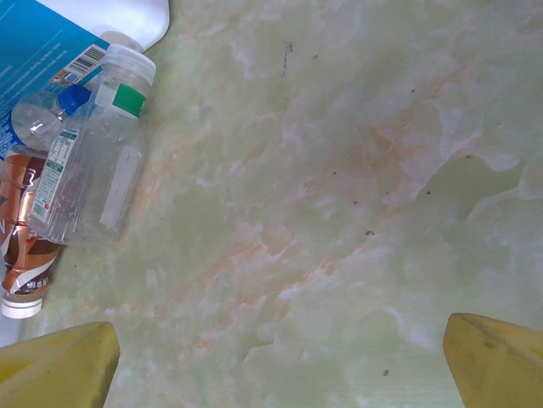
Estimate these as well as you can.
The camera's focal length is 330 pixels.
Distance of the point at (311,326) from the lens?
19.2 cm
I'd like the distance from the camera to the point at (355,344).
17.8 cm
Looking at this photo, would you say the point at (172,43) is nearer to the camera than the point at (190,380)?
no
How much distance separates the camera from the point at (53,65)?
30.0 cm
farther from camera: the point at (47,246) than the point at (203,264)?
yes
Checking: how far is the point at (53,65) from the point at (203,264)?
23.6 cm
